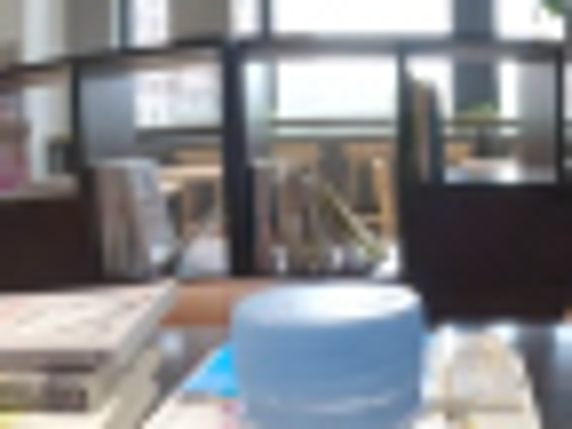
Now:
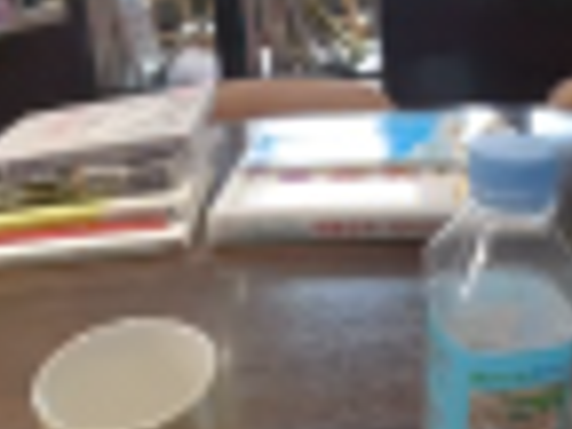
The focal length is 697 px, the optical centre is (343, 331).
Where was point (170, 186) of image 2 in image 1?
[89, 407]
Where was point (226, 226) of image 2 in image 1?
out of view
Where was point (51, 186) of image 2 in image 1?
out of view
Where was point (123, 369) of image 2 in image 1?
out of view
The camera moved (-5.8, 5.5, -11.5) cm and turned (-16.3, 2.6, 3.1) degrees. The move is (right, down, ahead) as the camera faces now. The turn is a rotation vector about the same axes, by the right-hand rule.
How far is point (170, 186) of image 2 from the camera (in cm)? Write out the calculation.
Same point in image 1: (89, 407)
Lens distortion: too large to triangulate
Estimated depth: about 58.7 cm
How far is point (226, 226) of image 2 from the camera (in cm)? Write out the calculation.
Same point in image 1: out of view, so can't triangulate
Estimated depth: about 55.7 cm
